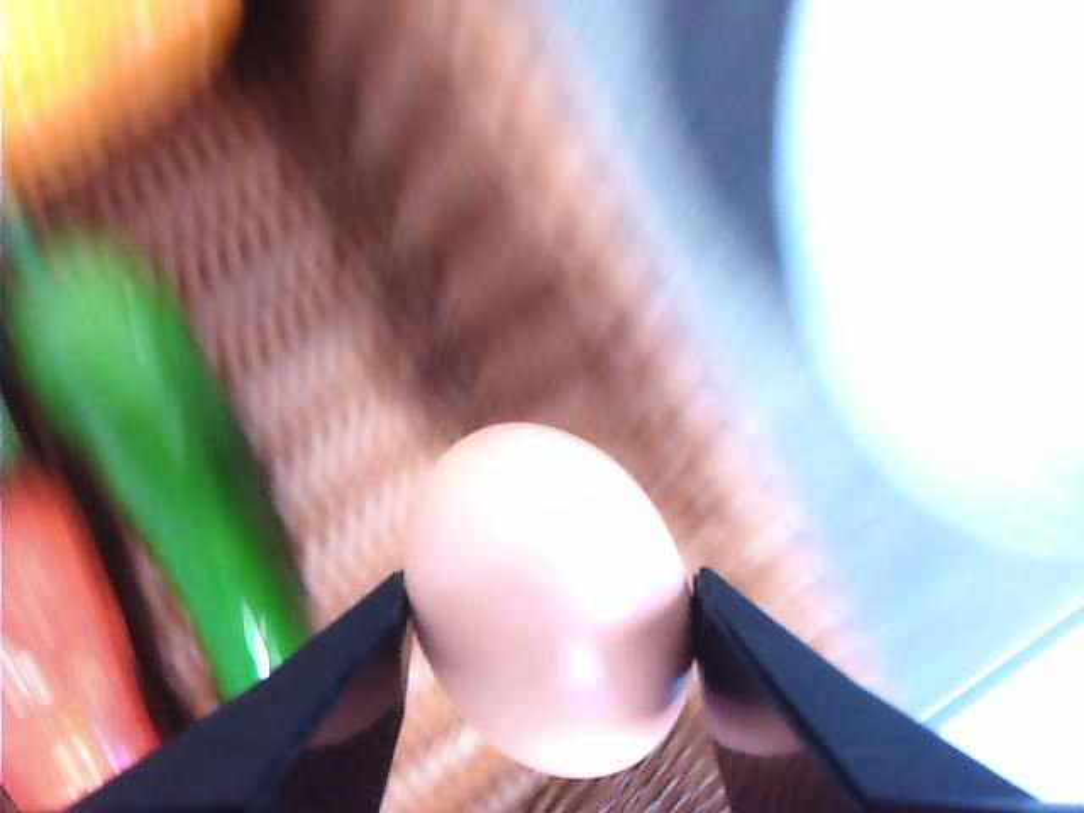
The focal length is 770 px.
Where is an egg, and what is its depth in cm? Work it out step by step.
Pixel: (547, 588)
Edges: (468, 435), (632, 763)
Size in the image = √((632 − 468)² + (763 − 435)²) = 367 px
True size ≈ 5.5 cm
Depth = focal length × true size ÷ size in the image = 770 × 5.5 ÷ 367 = 11.5 cm
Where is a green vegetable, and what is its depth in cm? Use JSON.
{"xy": [104, 346], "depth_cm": 16.9}
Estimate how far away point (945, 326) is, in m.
0.252
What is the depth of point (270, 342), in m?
0.202
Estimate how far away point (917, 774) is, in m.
0.071
